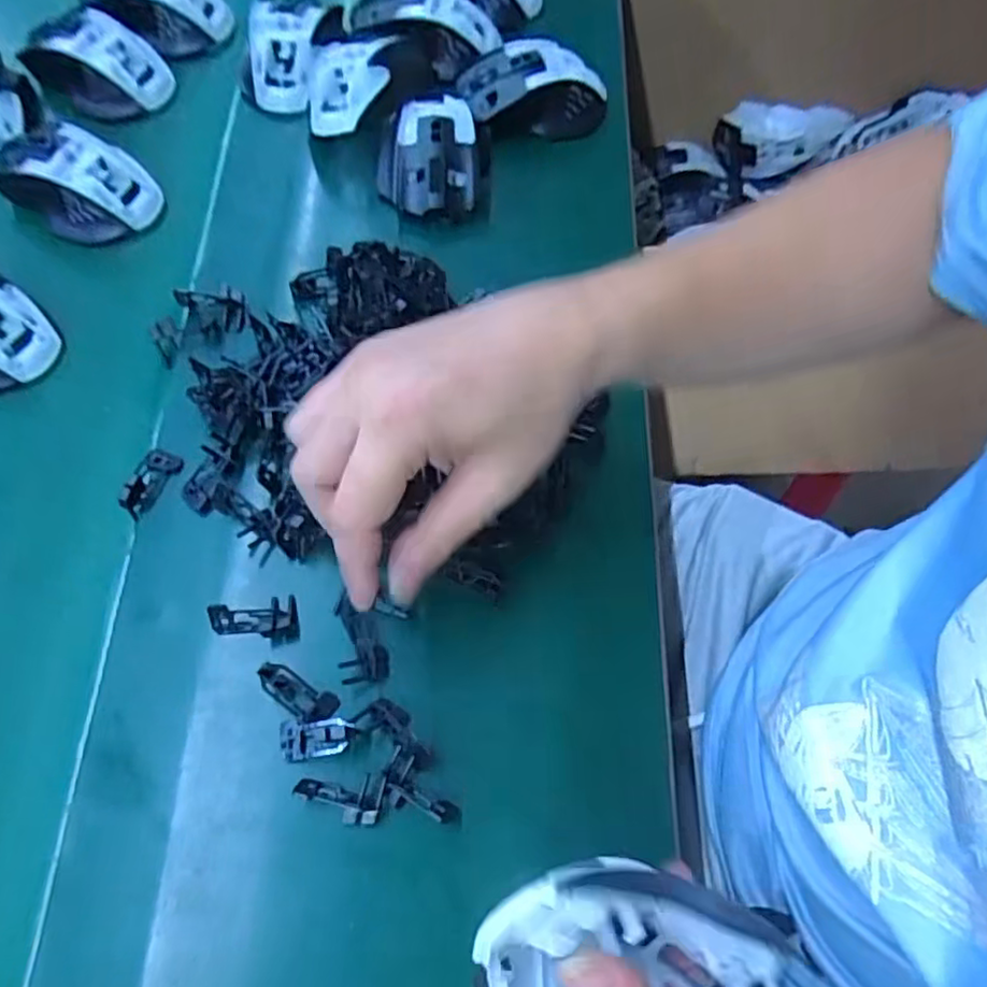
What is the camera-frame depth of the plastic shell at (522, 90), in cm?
52.1
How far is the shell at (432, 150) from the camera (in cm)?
49.4
